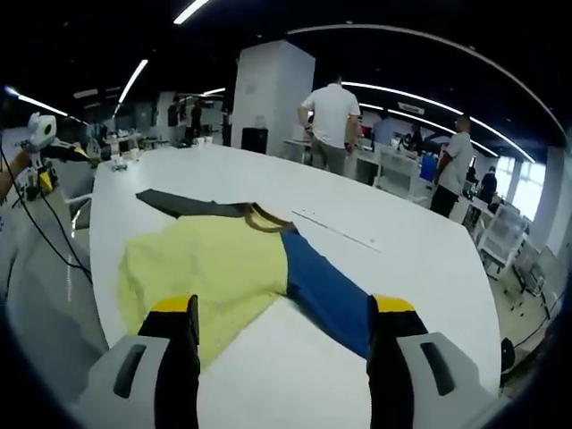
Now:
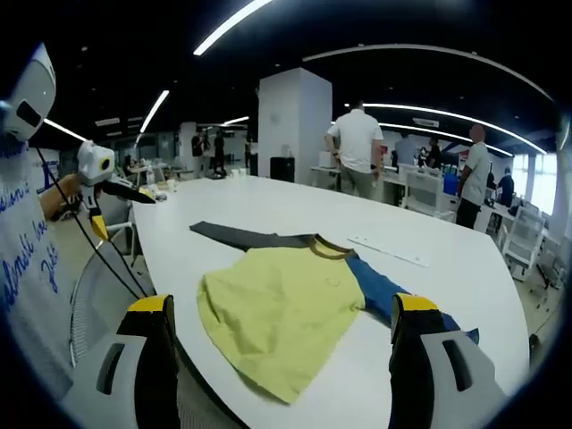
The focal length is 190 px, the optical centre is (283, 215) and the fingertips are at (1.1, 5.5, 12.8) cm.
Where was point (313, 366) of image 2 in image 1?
[213, 348]
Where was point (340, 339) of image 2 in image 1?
[249, 324]
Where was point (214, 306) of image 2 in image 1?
[128, 272]
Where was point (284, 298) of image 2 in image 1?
[198, 270]
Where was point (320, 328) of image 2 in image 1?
[229, 307]
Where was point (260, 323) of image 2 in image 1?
[164, 294]
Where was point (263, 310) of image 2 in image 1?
[173, 281]
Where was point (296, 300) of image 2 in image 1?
[211, 274]
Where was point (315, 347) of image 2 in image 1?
[219, 328]
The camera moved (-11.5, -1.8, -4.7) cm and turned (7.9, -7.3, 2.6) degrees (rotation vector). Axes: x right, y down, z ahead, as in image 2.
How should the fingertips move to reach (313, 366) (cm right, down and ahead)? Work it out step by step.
In image 1: (213, 348)
Lens distortion: too large to triangulate
Depth ≈ 20.9 cm
Right of the camera ≈ 4.4 cm
Down from the camera ≈ 22.2 cm
Offset = (right, down, depth) - fingertips = (4.4, 22.2, 20.9) - (1.1, 5.5, 12.8) = (3.3, 16.7, 8.1) cm
Between the fingers? no
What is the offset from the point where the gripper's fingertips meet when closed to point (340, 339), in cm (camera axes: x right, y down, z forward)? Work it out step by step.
In image 1: (249, 324)
Lens distortion: too large to triangulate
Depth ≈ 26.2 cm
Right of the camera ≈ 9.9 cm
Down from the camera ≈ 21.2 cm
Offset = (right, down, depth) - fingertips = (9.9, 21.2, 26.2) - (1.1, 5.5, 12.8) = (8.8, 15.7, 13.4) cm
Between the fingers? no
